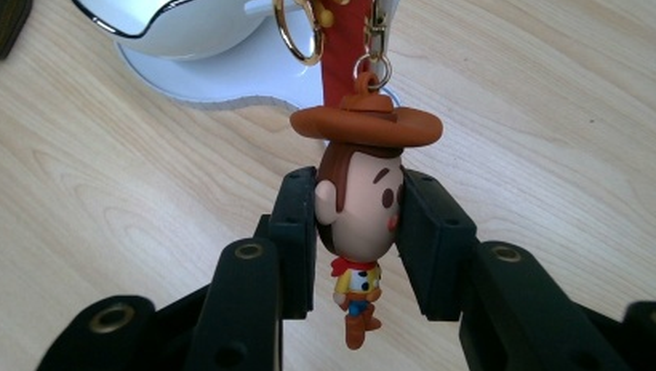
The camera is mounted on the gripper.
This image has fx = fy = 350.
deeper of the small cowboy figure keychain @ (359, 199) and the spot at pixel (223, 101):
spot at pixel (223, 101)
spatial distance the small cowboy figure keychain @ (359, 199) to the spot at pixel (116, 165) (centimetres):
24
the spot at pixel (538, 55) distance to camera (centimetres):
25
the spot at pixel (300, 67) camera depth (centimetres):
24
